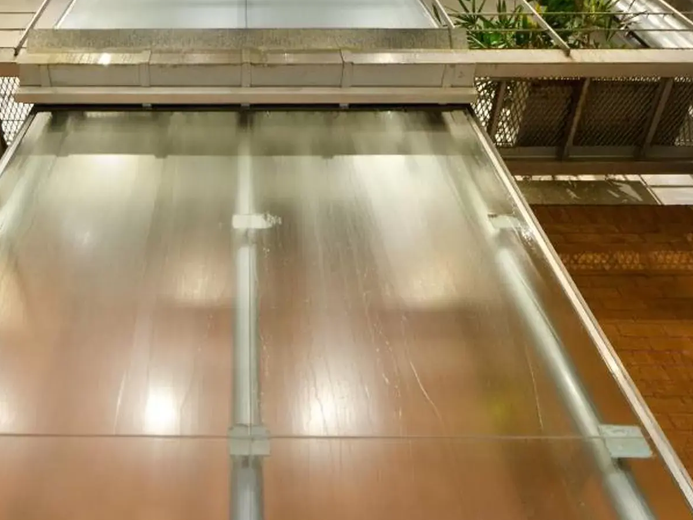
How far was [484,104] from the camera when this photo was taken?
16.0ft

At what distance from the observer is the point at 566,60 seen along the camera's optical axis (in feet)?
14.6

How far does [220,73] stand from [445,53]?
42.3 inches

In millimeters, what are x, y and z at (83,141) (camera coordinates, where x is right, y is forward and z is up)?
(-1176, 3010, 529)

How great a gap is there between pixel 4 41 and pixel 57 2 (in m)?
0.66

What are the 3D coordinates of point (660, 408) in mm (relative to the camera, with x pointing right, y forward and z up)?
(1535, 3816, -723)

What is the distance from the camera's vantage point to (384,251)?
2.52 meters

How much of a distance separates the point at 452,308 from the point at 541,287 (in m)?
0.31

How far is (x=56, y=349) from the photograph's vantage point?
201cm

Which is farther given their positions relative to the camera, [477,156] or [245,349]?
[477,156]

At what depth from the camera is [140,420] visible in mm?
1840

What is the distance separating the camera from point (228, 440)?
1806mm

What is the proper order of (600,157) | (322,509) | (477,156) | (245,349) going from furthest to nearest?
(600,157), (477,156), (245,349), (322,509)

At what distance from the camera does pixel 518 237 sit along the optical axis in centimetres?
258

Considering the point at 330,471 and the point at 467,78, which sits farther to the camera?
the point at 467,78

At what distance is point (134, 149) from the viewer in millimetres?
2978

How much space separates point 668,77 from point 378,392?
366cm

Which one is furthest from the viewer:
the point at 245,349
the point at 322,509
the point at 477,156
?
the point at 477,156

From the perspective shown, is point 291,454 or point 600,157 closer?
point 291,454

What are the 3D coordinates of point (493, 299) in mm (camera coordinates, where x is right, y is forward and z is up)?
(454, 2345, -115)

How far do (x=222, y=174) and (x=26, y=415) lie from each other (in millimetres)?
1337

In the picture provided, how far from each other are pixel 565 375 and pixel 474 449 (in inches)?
15.7

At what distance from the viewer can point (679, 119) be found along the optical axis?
512cm
